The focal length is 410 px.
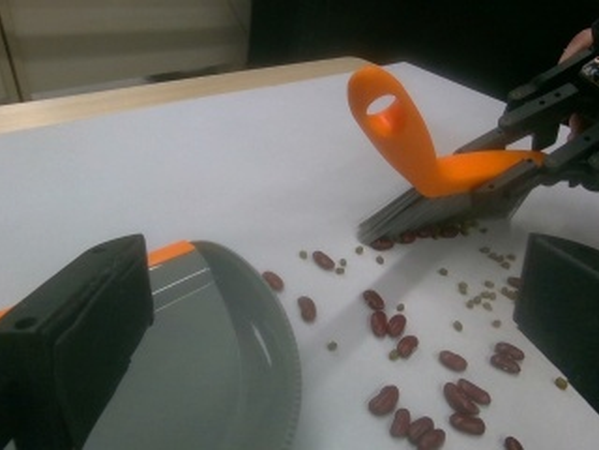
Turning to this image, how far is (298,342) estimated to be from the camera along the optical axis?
0.690 ft

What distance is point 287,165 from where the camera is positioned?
0.348 metres

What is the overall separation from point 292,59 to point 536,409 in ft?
4.827

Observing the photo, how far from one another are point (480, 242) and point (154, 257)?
9.03 inches

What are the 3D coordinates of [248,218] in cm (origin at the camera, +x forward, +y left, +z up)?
(28.3, 3.6, 0.5)

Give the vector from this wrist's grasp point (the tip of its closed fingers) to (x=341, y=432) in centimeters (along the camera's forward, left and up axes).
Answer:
(6.3, -1.1, -8.3)

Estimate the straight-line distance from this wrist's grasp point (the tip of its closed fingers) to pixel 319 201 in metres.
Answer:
0.201

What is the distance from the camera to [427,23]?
1012mm

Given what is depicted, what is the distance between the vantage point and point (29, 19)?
1.167 meters

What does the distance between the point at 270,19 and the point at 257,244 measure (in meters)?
1.423

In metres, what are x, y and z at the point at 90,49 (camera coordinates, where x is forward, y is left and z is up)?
(1.326, 0.693, 0.580)

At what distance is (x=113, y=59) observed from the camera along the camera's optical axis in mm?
1391

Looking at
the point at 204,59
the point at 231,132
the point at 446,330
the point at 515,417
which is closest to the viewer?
the point at 515,417

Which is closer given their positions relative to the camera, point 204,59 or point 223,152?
point 223,152

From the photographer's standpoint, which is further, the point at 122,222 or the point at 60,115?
the point at 60,115

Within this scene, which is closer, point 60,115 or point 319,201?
point 319,201

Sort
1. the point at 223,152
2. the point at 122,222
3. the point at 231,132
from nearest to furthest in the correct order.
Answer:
the point at 122,222, the point at 223,152, the point at 231,132

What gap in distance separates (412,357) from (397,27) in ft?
3.581

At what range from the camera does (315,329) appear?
0.218 metres

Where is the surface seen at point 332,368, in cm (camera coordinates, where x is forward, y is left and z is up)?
(20.1, -1.6, -7.1)

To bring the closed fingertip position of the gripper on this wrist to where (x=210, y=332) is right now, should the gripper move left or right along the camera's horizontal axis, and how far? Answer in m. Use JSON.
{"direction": "left", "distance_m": 0.052}

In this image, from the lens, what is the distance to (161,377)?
0.180m

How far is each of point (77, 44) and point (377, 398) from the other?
148.8cm

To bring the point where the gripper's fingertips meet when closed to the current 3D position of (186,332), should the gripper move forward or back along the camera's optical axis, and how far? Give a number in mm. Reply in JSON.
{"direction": "forward", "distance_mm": 87}

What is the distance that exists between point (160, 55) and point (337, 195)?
56.31 inches

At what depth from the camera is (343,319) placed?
0.741ft

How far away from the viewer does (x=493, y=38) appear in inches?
34.32
